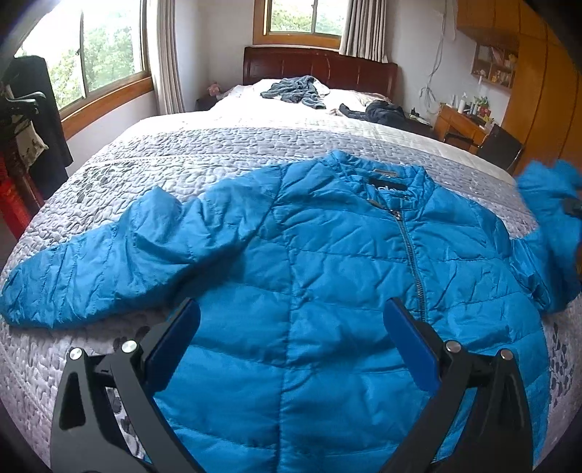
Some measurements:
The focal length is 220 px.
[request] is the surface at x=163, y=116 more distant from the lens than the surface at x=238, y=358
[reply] yes
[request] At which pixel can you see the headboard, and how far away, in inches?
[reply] x=320, y=65, 79 in
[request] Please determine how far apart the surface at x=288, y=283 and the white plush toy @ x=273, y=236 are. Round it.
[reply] not in view
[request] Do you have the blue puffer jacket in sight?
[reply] yes
